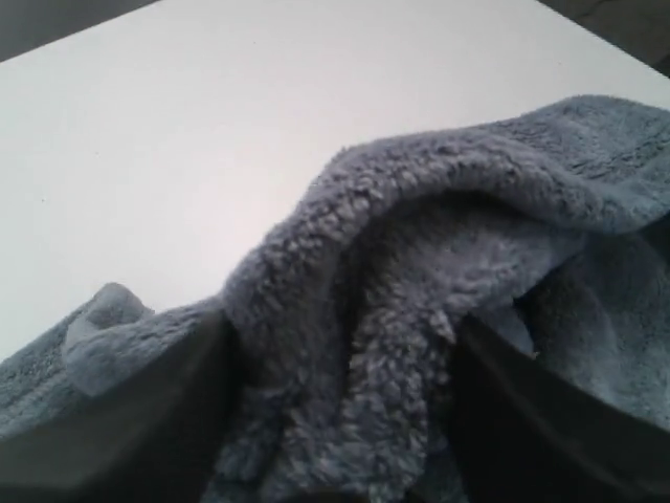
> Point (382, 342): more than 1.8 in from the lens or not?
yes
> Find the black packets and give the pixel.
I can't find the black packets in this picture.
